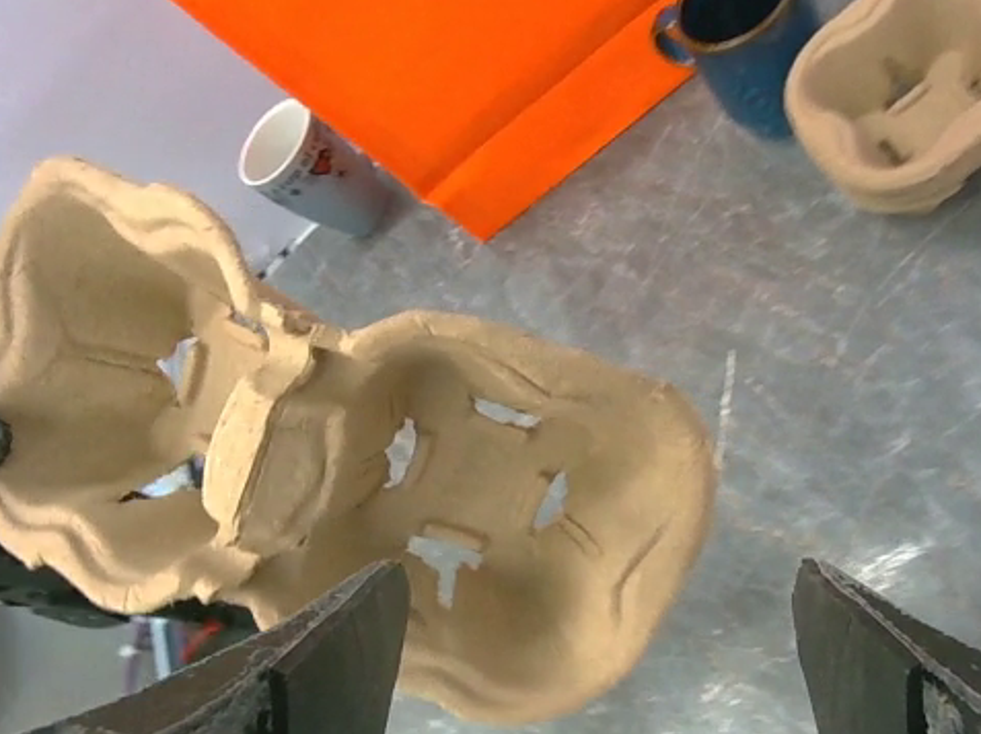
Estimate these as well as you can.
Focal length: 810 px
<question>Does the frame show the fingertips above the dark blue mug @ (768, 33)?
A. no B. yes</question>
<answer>A.</answer>
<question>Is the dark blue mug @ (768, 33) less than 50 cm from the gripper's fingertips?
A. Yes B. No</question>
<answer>A.</answer>
